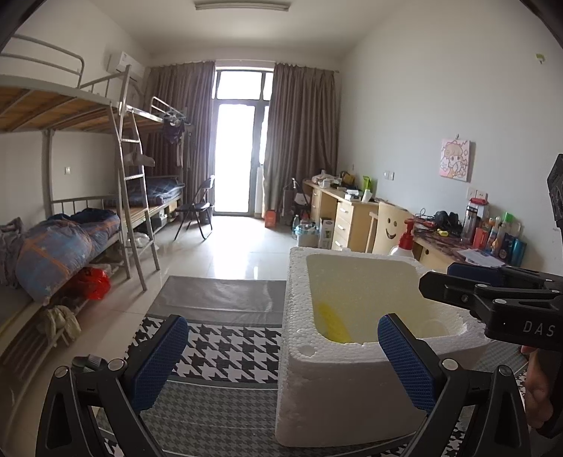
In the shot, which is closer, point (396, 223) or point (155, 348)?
point (155, 348)

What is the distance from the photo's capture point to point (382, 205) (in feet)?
4.330

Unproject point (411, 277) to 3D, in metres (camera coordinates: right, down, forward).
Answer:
(0.162, 0.059, 0.250)

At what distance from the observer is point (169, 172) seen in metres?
3.374

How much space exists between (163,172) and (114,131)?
2.297 meters

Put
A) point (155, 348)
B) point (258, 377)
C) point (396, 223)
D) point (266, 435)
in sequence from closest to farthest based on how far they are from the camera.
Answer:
point (155, 348) < point (266, 435) < point (258, 377) < point (396, 223)

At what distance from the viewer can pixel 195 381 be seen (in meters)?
0.232

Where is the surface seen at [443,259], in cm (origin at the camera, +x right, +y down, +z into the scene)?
(70.6, 12.0, 81.7)

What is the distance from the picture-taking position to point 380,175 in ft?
7.778

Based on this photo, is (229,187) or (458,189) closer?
(458,189)

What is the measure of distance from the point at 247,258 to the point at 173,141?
171.7 cm

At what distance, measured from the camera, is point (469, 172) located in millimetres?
1142

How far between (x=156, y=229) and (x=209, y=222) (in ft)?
2.600

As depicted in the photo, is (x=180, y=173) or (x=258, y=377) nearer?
(x=258, y=377)

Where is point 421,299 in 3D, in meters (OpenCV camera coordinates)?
(0.161, 0.078, 0.218)

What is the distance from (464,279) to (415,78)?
236.6cm

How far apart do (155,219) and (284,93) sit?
9.026 ft

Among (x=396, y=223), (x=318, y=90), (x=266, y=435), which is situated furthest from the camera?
(x=318, y=90)

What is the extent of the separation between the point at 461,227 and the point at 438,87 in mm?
1189

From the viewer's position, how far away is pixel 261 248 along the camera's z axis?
2689 mm

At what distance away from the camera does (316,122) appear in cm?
352.2

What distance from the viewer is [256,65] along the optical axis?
3.160 metres

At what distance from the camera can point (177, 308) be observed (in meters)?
0.373
